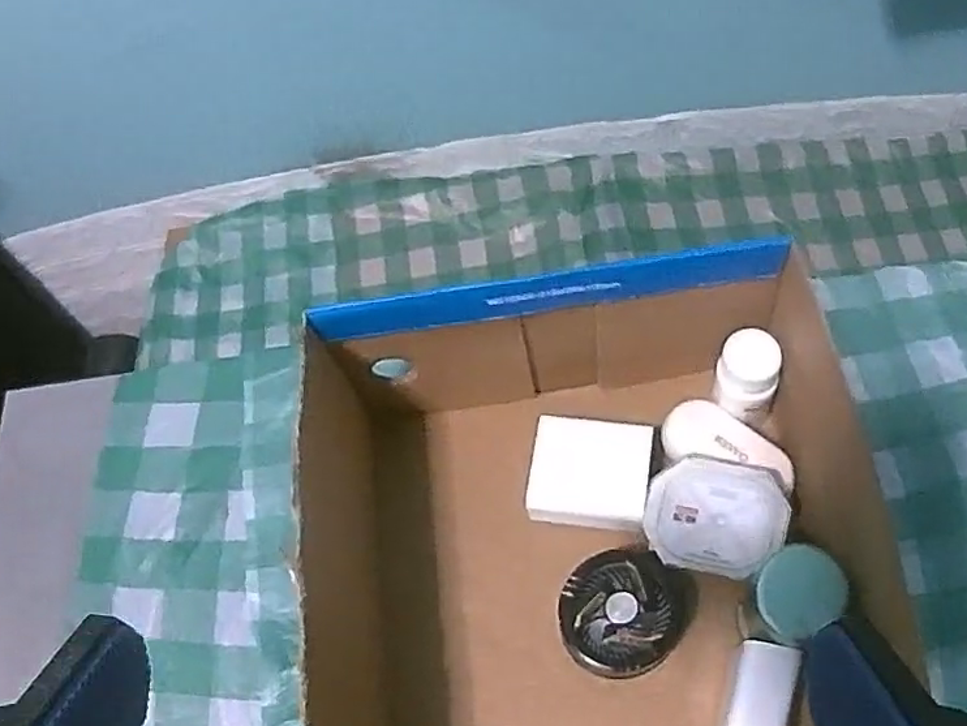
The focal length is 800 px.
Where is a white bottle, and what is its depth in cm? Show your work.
Location: (747, 365)
Edges: (733, 415), (762, 329)
Size in pixels = √((762 − 733)² + (415 − 329)²) = 91 px
Real size ≈ 4.4 cm
Depth = focal length × real size / size in pixels = 800 × 4.4 / 91 = 38.7 cm
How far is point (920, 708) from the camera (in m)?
0.08
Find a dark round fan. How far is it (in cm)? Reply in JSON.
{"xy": [619, 613], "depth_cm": 34.5}
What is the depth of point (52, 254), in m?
1.03
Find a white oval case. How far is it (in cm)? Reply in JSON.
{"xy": [721, 439], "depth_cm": 37.6}
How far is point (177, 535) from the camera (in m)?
0.43
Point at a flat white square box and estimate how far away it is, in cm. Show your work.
Location: (591, 472)
Edges: (582, 526), (594, 419)
Size in pixels = √((594 − 582)² + (526 − 419)²) = 108 px
Real size ≈ 5.3 cm
Depth = focal length × real size / size in pixels = 800 × 5.3 / 108 = 39.3 cm
